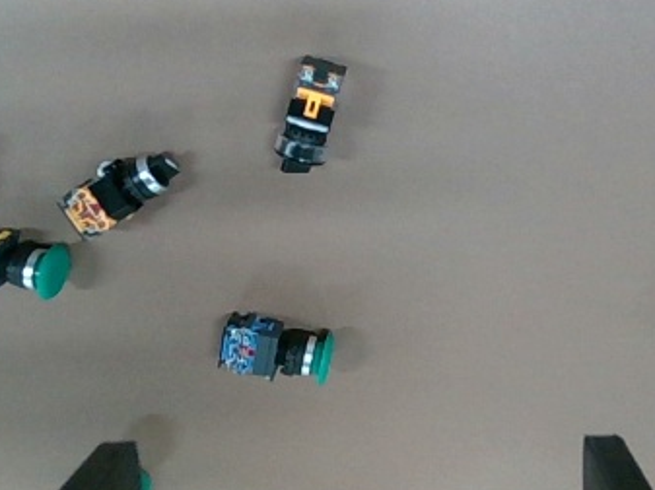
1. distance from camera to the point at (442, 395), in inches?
22.9 in
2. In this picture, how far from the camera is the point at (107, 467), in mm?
146 mm
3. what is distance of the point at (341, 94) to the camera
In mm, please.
506 mm
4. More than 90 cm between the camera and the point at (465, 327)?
nope
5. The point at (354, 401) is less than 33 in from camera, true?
yep
